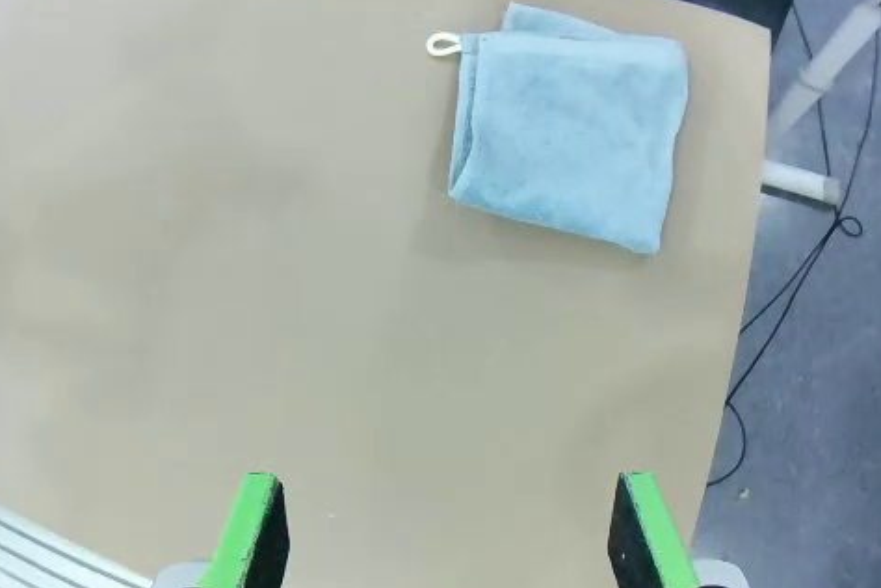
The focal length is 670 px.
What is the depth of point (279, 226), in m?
0.54
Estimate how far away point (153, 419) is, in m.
0.53
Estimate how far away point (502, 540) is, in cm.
48.6
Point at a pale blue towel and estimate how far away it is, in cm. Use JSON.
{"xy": [571, 105], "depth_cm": 50.1}
